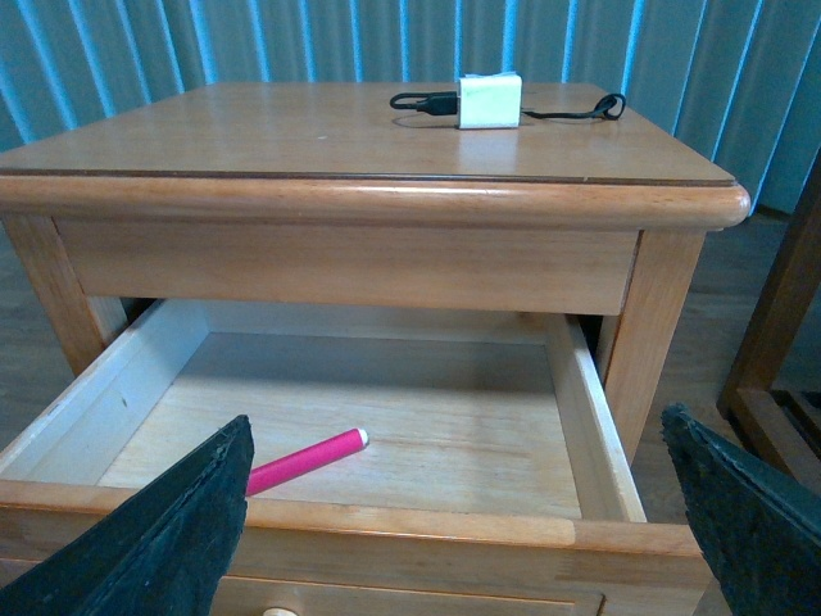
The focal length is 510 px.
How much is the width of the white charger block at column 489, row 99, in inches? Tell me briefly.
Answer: My estimate is 1.8 in.
